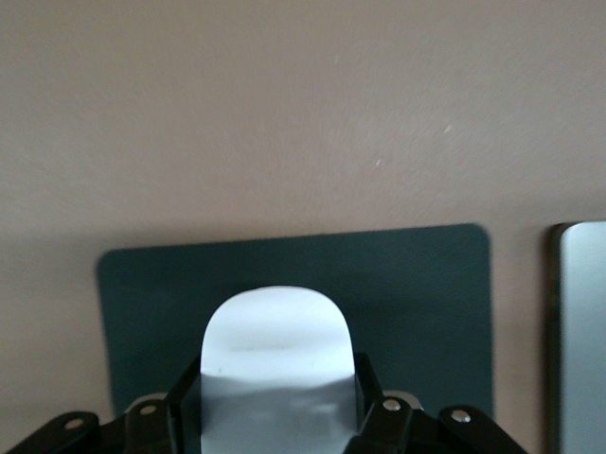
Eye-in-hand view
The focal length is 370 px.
Operator: What's the distance from my viewpoint to point 570,226?
Robot: About 19.1 cm
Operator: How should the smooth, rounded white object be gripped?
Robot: Gently, by its sides
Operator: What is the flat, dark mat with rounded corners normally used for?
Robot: Moving a computer mouse on
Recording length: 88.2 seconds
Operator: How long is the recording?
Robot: 88.2 seconds
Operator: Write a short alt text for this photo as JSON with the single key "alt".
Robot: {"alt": "A rounded white object in front of a dark green mat on a beige surface, with black gripper parts at the bottom"}
Operator: Quick one: depth of the mouse at pixel 276,355?
Robot: About 14.0 cm
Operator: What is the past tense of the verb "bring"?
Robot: Brought
